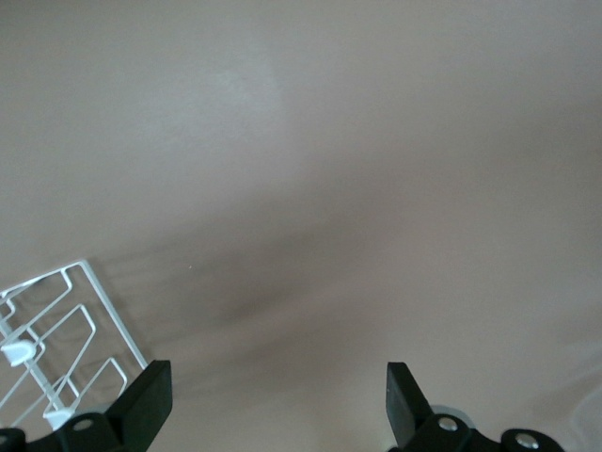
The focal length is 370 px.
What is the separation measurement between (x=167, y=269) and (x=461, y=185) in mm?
441

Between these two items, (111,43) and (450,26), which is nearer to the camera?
(111,43)

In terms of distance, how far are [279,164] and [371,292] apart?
0.780 ft

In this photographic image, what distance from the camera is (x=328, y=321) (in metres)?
0.557

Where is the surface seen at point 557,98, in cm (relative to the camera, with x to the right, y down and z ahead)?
(37.7, -19.6, 53.8)

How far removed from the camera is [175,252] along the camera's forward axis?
493 mm

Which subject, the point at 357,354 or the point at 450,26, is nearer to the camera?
the point at 450,26

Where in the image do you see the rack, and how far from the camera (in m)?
(56, 339), 0.492 m

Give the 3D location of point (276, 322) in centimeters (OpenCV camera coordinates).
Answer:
(-4.2, 13.7, 54.3)

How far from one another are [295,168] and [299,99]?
0.089 m

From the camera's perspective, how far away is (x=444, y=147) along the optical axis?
1.723 feet

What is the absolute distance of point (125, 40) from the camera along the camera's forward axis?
426 millimetres

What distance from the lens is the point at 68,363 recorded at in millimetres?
503

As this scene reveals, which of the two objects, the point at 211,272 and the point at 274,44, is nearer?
the point at 274,44

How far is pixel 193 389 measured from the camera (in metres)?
0.545

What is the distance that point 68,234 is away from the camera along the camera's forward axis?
1.524ft

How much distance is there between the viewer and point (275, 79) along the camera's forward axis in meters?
0.465

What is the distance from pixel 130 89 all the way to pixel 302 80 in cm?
21.2
